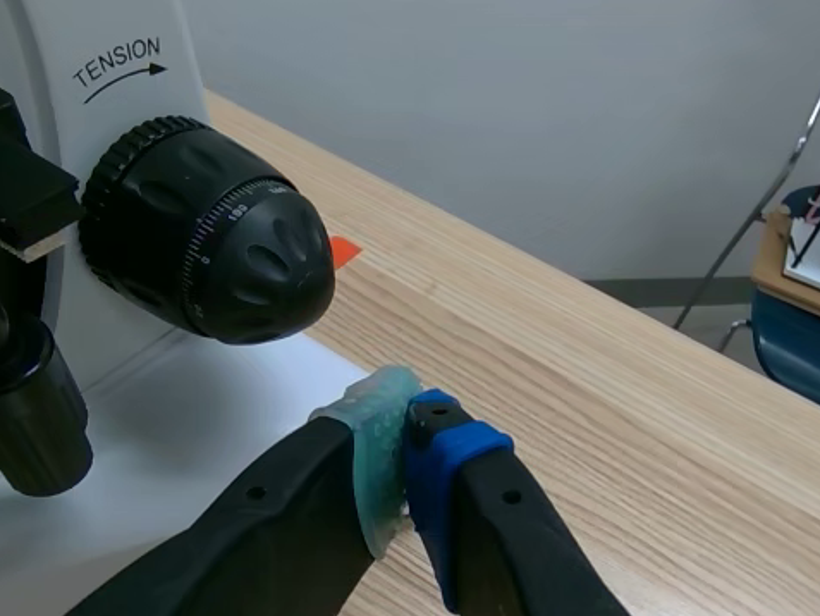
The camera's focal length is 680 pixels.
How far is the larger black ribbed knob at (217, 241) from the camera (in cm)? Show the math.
True span: about 6.7 cm
Endpoints: (95, 168), (325, 306)
Span in pixels = sqrt((325 - 95)^2 + (306 - 168)^2) = 268 px
Distance from the camera = focal length * true span / span in pixels = 680 * 6.7 / 268 = 17.0 cm
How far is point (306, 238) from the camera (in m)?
0.177
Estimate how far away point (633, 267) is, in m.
1.343
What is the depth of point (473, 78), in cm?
98.3
